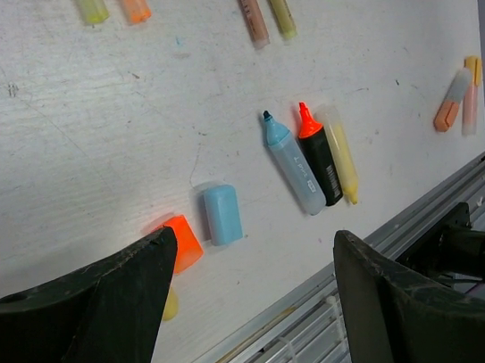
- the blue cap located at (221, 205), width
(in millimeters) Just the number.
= 23
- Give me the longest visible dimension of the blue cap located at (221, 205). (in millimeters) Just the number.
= 41
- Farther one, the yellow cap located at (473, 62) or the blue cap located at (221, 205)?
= yellow cap
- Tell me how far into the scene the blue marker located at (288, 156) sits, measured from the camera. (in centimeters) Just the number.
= 28.7
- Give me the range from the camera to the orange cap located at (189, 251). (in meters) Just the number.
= 0.234
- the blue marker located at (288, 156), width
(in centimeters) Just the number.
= 2.1
